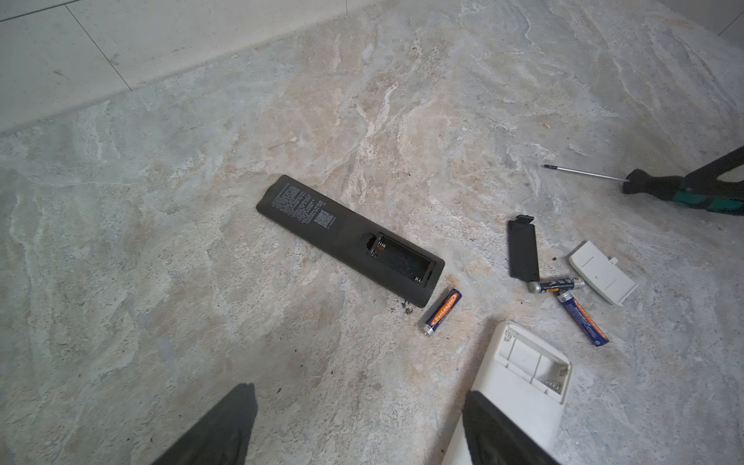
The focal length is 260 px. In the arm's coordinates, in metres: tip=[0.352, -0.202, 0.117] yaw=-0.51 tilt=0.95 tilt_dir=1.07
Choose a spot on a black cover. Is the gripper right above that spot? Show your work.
Black cover: pixel (523, 249)
Going straight down, the gripper lands at: (357, 395)
Error right in the image ~ 0.152 m
Error up in the image ~ 0.108 m
Image right, in the arm's axes = (cos(yaw), sin(yaw)) = (cos(-0.51), sin(-0.51)) = (0.873, -0.488)
Image up, in the arm's axes = (-sin(yaw), cos(yaw)) = (0.488, 0.873)
Move = error right * image right + error up * image up = 0.152 * (0.873, -0.488) + 0.108 * (0.488, 0.873) = (0.185, 0.020) m
New position = tip + move = (0.352, -0.202) + (0.185, 0.020) = (0.537, -0.182) m
Distance to move = sqrt(0.185**2 + 0.020**2) = 0.186 m
Lined up (within 0.02 m)? 0.186 >= 0.02, so no
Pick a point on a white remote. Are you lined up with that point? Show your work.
White remote: pixel (523, 383)
Going straight down, the gripper lands at: (357, 395)
Error right in the image ~ 0.116 m
Error up in the image ~ 0.006 m
Image right, in the arm's axes = (cos(yaw), sin(yaw)) = (cos(-0.51), sin(-0.51)) = (0.873, -0.488)
Image up, in the arm's axes = (-sin(yaw), cos(yaw)) = (0.488, 0.873)
Move = error right * image right + error up * image up = 0.116 * (0.873, -0.488) + 0.006 * (0.488, 0.873) = (0.104, -0.051) m
New position = tip + move = (0.352, -0.202) + (0.104, -0.051) = (0.456, -0.253) m
Distance to move = sqrt(0.104**2 + (-0.051)**2) = 0.116 m
Lined up (within 0.02 m)? 0.116 >= 0.02, so no
